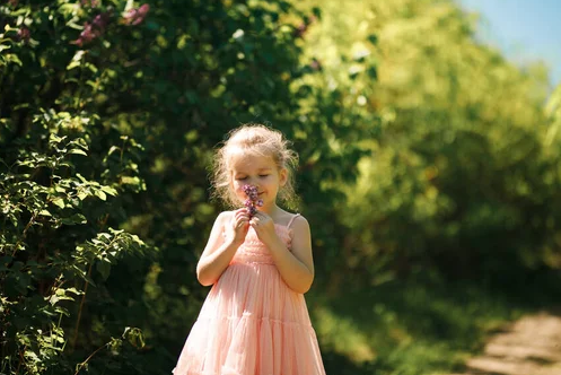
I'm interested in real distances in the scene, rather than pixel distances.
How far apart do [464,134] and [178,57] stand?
7198 millimetres

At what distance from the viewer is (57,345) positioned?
161 inches

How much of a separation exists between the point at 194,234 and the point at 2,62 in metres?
2.36

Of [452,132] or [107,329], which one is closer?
[107,329]

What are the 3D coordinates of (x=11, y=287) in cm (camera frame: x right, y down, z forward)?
(-115, 43, 337)

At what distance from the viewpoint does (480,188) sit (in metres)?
11.5

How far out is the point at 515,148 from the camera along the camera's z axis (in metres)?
11.6

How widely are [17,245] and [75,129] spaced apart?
800 millimetres

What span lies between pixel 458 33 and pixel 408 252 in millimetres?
3307

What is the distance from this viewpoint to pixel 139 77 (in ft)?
16.2

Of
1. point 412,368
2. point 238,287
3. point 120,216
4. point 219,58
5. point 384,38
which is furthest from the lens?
point 384,38

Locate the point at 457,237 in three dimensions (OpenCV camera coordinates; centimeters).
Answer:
(255, 72, 1148)

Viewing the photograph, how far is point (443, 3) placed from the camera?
12.0 m

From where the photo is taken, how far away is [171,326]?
5.47m

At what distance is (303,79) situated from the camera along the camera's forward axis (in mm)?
6185

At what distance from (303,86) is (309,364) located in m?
2.88

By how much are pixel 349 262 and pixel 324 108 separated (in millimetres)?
4622

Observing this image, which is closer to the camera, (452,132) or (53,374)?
(53,374)

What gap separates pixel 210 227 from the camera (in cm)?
600

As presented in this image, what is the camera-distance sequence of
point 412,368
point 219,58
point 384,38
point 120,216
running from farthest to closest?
point 384,38, point 412,368, point 219,58, point 120,216

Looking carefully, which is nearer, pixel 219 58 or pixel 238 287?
pixel 238 287

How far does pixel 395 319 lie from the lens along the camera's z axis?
347 inches

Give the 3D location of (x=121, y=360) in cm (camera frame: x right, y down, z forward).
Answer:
(-82, 90, 408)
